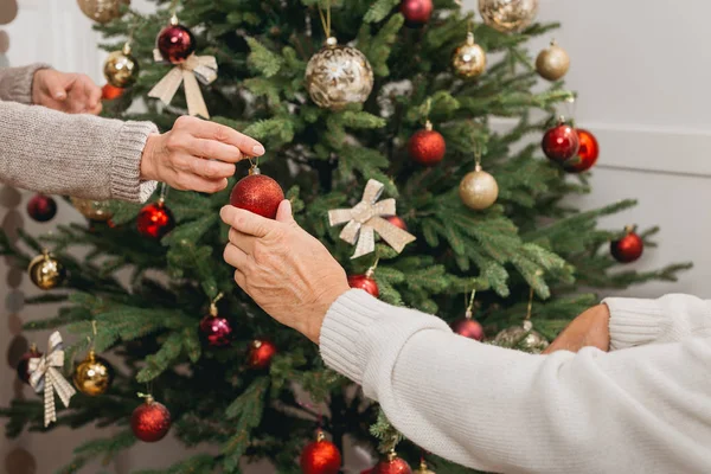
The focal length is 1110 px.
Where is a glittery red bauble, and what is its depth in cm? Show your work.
Pixel: (257, 194)
Edge pixels: (232, 190), (283, 199)
Size in the image = √((283 − 232)² + (199 − 190)²) = 52 px
True size ≈ 5.3 cm
Distance from the camera = focal length × true size / size in the image = 1110 × 5.3 / 52 = 113.1 cm
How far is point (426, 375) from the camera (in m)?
1.084
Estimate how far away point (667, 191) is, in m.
1.908
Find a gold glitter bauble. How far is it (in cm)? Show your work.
Pixel: (338, 76)
Edge pixels: (306, 74), (372, 78)
Size in the image = √((372 − 306)² + (78 − 74)²) = 66 px
True size ≈ 8.8 cm
Distance from the camera = focal length × true size / size in the image = 1110 × 8.8 / 66 = 148.0 cm
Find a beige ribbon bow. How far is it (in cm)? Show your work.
Pixel: (51, 377)
Edge pixels: (50, 335), (51, 422)
Size in the image = √((51 − 50)² + (422 − 335)²) = 87 px
True size ≈ 12.3 cm
Distance from the camera = focal length × true size / size in the image = 1110 × 12.3 / 87 = 156.9 cm
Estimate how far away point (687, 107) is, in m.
1.853
